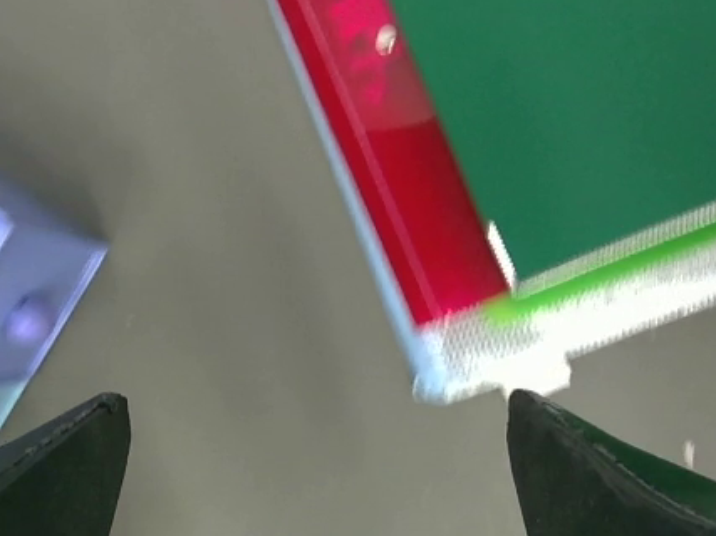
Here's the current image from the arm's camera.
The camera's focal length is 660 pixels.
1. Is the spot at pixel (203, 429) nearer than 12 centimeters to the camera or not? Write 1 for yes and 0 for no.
0
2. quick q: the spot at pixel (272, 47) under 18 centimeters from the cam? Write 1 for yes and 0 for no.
0
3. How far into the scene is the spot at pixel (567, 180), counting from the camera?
24.1 centimeters.
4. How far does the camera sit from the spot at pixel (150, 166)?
28.7 centimeters.
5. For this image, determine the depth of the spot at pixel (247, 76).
28.4 centimeters.
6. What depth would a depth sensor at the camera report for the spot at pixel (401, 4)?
25.2 centimeters.
